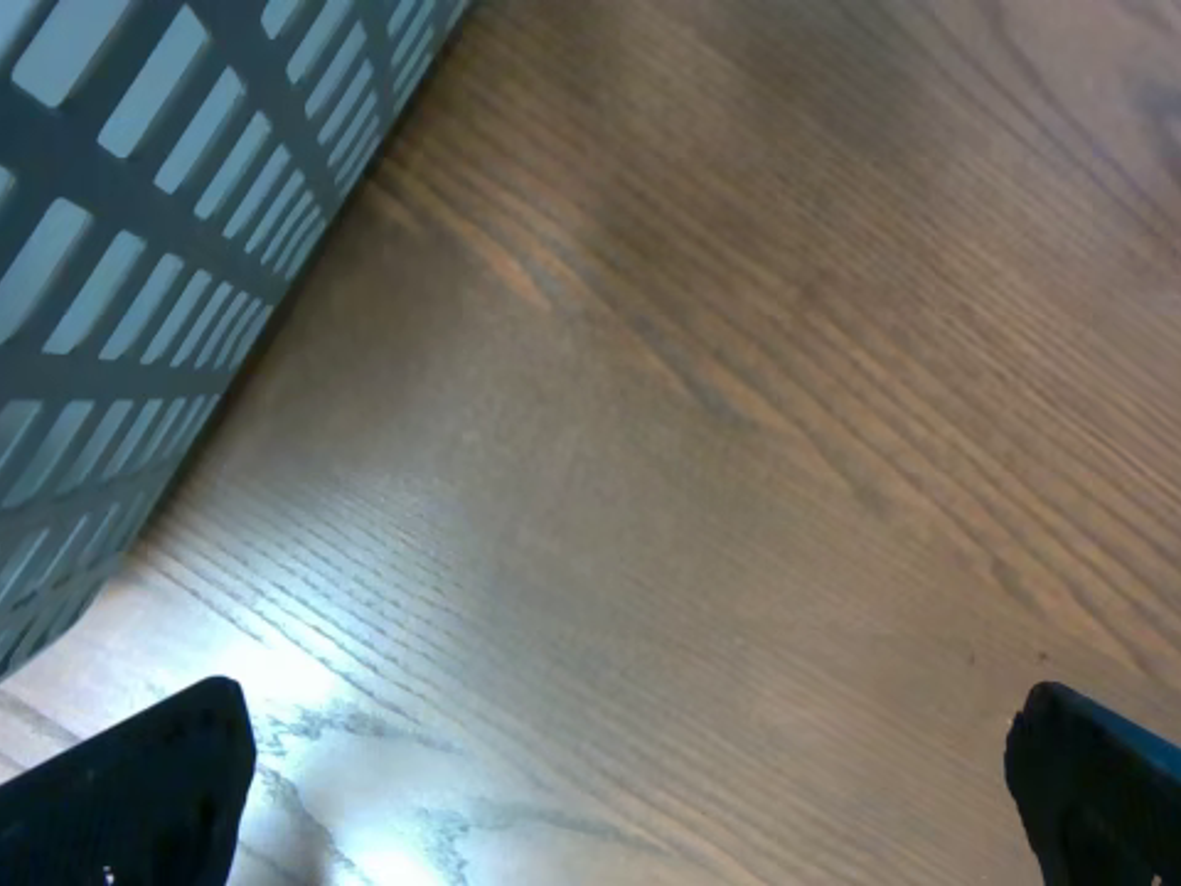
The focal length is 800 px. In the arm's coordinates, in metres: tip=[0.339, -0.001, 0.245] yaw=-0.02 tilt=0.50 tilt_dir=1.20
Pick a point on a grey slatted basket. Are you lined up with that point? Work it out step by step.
Grey slatted basket: at (55, 306)
Where the gripper would land: (512, 526)
Error right in the picture ≈ -0.091 m
Error up in the picture ≈ 0.057 m
Picture right, in the arm's axes = (cos(yaw), sin(yaw)) = (cos(-0.02), sin(-0.02)) = (1.000, -0.020)
Picture up, in the arm's axes = (-sin(yaw), cos(yaw)) = (0.020, 1.000)
Move = error right × picture right + error up × picture up = -0.091 × (1.000, -0.020) + 0.057 × (0.020, 1.000) = (-0.090, 0.059) m
Goal = tip + move = (0.339, -0.001) + (-0.090, 0.059) = (0.249, 0.058) m
Length of the move = √((-0.090)² + 0.059²) = 0.108 m
Lined up (within 0.02 m)? 0.108 ≥ 0.02, so no
